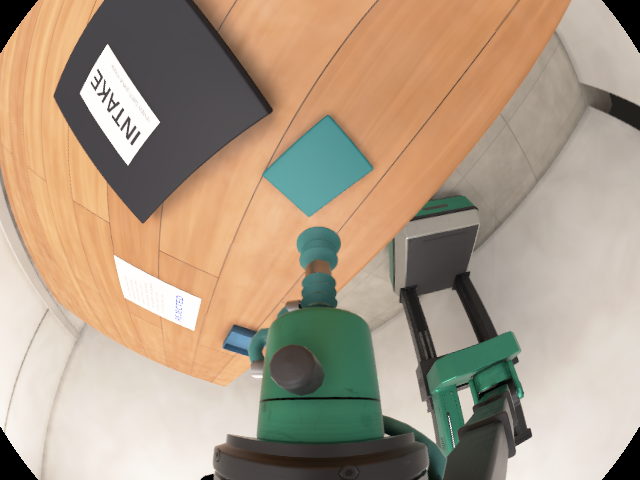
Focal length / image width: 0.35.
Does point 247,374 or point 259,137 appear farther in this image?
point 247,374

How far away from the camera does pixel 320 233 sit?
0.382 ft

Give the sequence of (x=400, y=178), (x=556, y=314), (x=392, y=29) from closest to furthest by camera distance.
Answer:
(x=392, y=29) < (x=400, y=178) < (x=556, y=314)

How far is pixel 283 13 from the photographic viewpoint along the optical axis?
0.131m

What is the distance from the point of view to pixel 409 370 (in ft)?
4.507

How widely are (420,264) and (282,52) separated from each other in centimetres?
107.7

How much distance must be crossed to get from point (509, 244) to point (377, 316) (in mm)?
1200

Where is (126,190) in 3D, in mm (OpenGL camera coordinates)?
(-258, 66, -214)

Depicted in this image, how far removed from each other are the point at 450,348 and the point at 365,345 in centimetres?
155.7

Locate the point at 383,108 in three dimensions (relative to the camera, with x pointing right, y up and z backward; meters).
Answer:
(0.065, 0.136, -0.196)

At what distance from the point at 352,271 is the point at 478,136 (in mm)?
268

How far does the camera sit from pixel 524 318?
813 mm

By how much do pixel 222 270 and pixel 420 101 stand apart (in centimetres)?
36.7

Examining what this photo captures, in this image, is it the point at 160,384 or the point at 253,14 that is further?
the point at 160,384

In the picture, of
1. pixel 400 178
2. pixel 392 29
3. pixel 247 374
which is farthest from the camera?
pixel 247 374

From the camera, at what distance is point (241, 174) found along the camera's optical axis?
0.794ft

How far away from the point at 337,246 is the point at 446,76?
0.222m

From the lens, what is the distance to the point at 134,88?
5.40 inches

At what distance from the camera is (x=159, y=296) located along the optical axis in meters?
0.399

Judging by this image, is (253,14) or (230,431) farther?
(230,431)

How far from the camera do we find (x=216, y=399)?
1339 mm

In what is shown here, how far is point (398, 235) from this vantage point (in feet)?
3.198

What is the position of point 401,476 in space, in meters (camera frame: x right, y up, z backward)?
(0.017, -0.048, -0.025)
